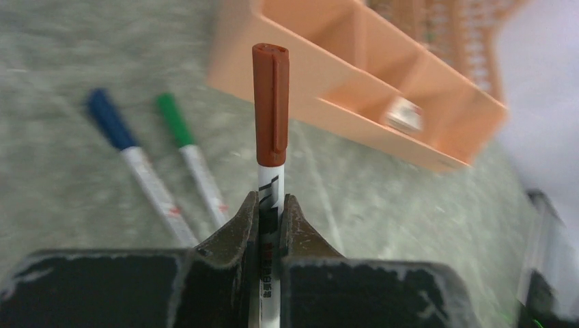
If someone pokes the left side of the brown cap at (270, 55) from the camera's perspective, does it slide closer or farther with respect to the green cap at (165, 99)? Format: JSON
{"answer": "farther"}
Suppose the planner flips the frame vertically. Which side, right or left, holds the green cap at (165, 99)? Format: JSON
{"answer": "left"}
